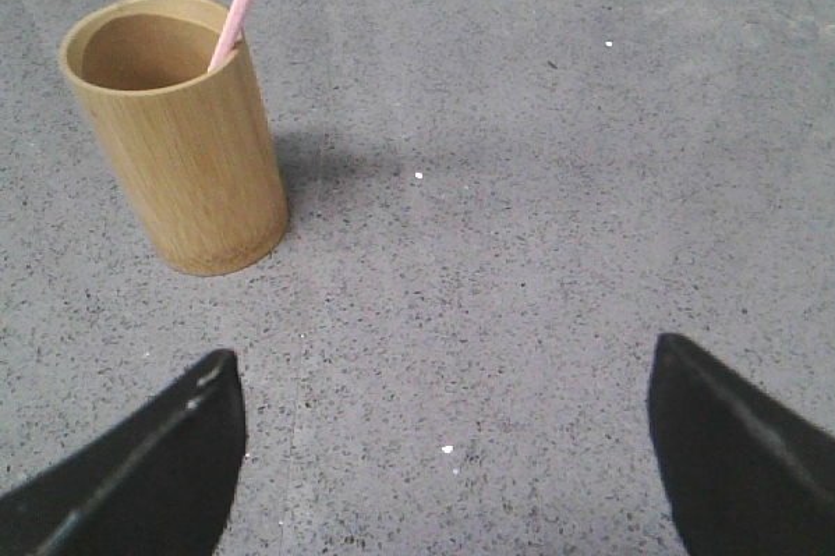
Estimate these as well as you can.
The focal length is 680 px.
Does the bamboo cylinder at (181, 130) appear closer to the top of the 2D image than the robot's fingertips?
Yep.
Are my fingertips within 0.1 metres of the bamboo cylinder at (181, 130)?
Nope.
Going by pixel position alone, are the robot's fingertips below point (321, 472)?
Nope.
